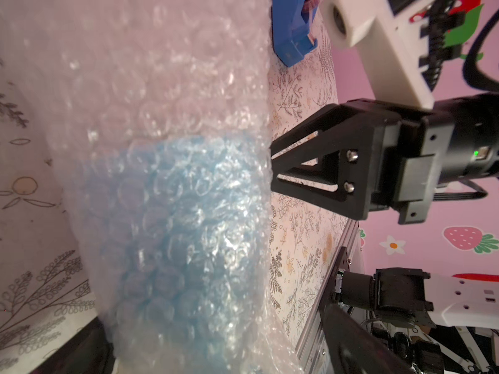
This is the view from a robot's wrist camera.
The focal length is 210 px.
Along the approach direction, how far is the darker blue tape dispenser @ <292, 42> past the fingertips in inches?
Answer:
10.4 in
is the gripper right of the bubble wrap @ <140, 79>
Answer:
Yes
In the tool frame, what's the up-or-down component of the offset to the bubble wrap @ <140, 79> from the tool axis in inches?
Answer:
Up by 3.5 in
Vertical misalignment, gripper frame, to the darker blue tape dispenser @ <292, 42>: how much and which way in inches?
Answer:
Up by 5.1 in
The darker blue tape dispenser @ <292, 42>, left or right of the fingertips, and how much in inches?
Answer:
Right by 3.4 in
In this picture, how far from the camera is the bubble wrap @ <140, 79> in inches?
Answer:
2.1 in
